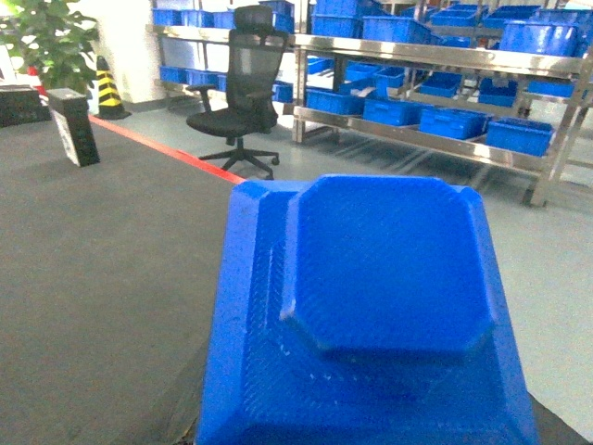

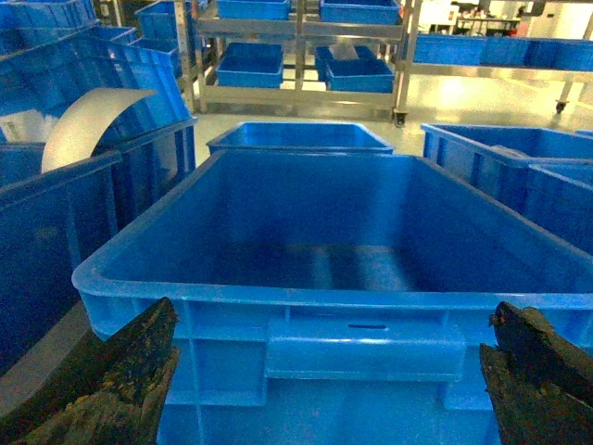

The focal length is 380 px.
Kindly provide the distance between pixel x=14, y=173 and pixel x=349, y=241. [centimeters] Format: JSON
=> {"answer_cm": 52.3}
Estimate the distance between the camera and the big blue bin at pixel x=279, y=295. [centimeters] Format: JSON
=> {"answer_cm": 18.8}
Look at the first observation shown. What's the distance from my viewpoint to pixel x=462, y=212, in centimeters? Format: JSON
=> {"answer_cm": 6.5}
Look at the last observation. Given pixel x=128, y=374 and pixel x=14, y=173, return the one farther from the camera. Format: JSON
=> {"answer": "pixel x=14, y=173"}
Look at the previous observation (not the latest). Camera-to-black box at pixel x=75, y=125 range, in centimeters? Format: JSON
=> {"answer_cm": 72.6}
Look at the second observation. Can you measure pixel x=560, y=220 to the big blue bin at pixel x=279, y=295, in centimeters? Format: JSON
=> {"answer_cm": 46.0}
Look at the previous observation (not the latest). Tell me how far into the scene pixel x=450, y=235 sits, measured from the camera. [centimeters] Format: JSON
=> {"answer_cm": 6.4}
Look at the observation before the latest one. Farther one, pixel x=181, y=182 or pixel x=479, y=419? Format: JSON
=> {"answer": "pixel x=181, y=182"}
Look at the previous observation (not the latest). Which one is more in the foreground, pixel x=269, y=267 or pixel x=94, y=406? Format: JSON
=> {"answer": "pixel x=269, y=267"}
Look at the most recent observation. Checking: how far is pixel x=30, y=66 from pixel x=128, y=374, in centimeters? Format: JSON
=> {"answer_cm": 67.6}
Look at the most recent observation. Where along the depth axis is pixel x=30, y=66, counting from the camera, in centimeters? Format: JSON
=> {"answer_cm": 56.2}
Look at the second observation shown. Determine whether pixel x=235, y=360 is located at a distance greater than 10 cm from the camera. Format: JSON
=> {"answer": true}
